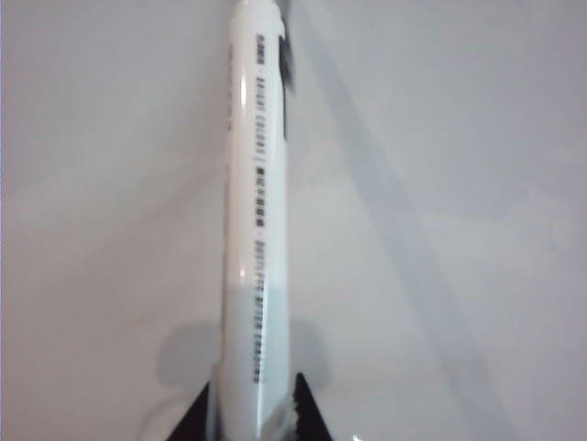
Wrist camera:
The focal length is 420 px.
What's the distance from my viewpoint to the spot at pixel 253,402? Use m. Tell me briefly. Seen from the camera, the spot at pixel 253,402 lies at a depth of 0.088 m.
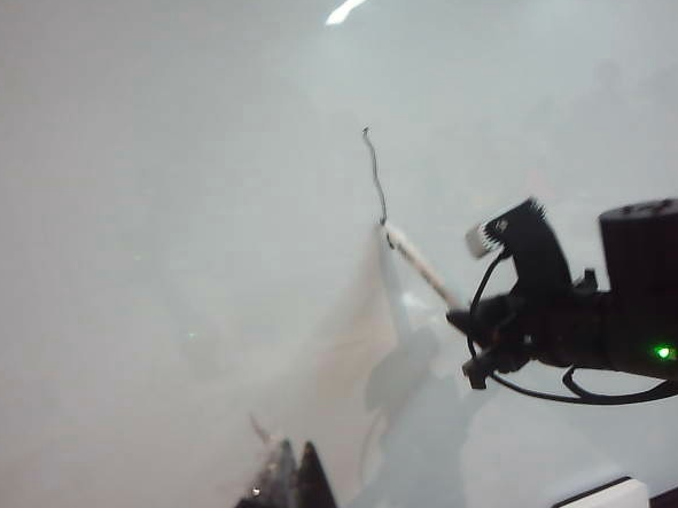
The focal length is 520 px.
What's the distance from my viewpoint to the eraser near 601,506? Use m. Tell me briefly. Seen from the camera, the eraser near 601,506 lies at a depth of 0.629 m.
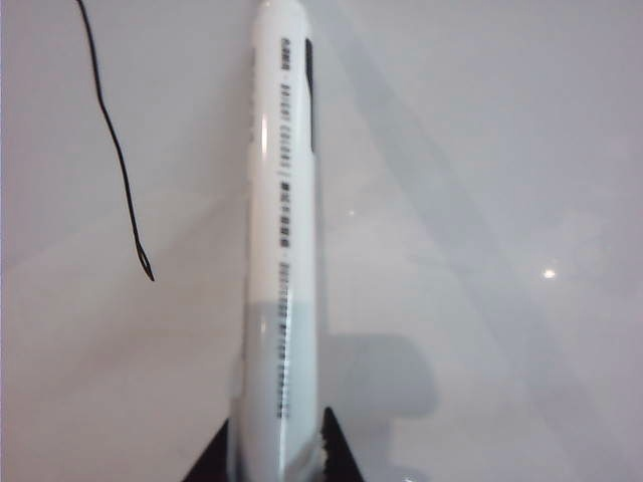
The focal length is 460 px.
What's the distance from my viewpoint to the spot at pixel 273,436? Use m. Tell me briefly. Seen from the camera, the spot at pixel 273,436 lies at a depth of 0.084 m.
